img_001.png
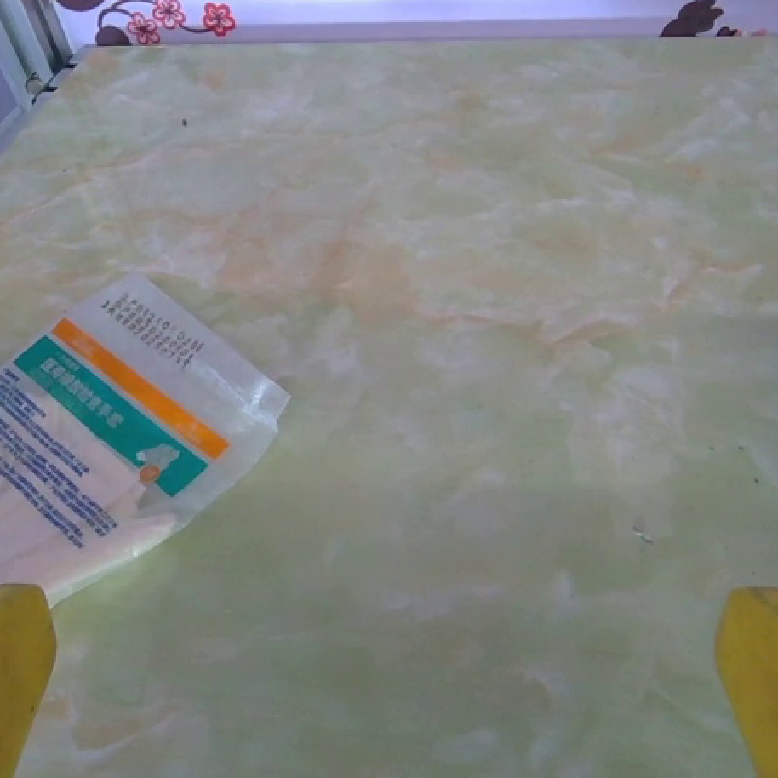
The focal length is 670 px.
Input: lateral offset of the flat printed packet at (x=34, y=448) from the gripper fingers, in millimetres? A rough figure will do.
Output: 102 mm to the left
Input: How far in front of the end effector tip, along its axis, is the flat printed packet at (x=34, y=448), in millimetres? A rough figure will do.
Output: Approximately 87 mm
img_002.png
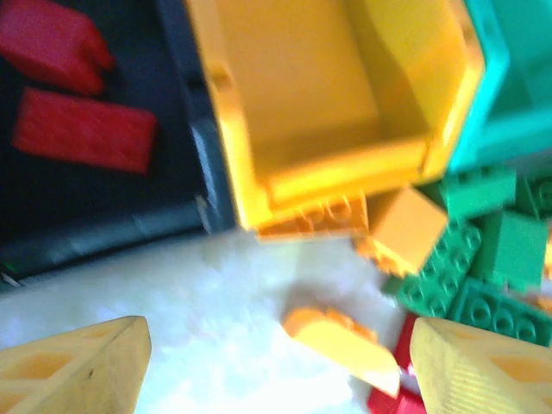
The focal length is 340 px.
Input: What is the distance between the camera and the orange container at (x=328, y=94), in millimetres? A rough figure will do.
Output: Approximately 219 mm
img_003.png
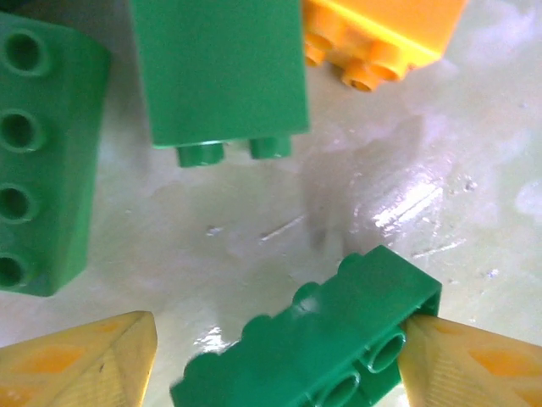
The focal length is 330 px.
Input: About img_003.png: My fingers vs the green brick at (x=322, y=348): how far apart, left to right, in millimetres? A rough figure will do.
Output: 11 mm to the right
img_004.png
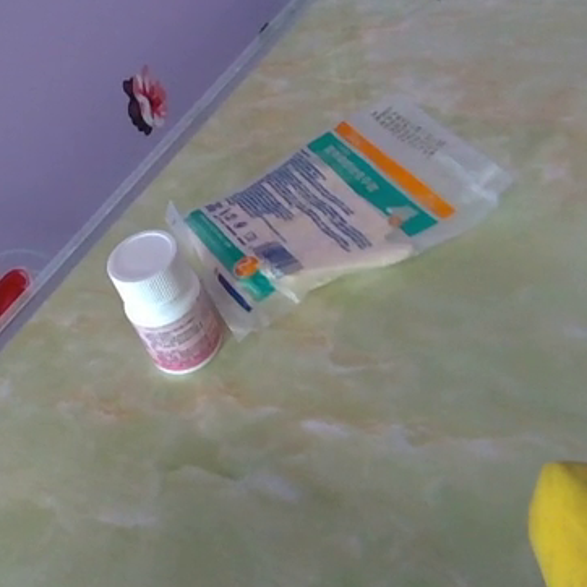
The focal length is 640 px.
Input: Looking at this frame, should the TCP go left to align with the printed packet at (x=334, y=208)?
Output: No
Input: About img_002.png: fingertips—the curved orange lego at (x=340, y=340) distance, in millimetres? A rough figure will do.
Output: Approximately 93 mm
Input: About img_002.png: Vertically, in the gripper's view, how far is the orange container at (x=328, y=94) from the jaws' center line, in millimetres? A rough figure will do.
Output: 29 mm up
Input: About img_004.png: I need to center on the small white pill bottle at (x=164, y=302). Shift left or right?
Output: Left
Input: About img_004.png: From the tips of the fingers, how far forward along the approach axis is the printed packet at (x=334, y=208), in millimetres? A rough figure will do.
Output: Approximately 177 mm
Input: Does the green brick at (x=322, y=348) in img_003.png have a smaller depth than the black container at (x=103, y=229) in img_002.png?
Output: Yes
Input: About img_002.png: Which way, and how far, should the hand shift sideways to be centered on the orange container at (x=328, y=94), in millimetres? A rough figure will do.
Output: 30 mm to the right
